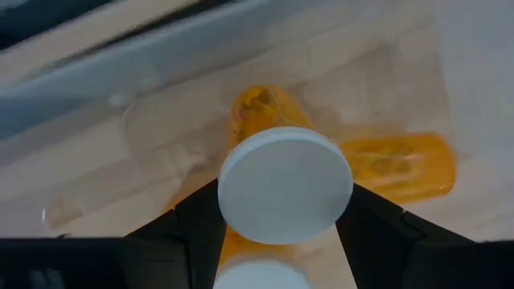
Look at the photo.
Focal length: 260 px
viewer distance to the white round cap located at (286, 184):
8.0 centimeters
object width the white round cap located at (286, 184):
4.2 centimeters
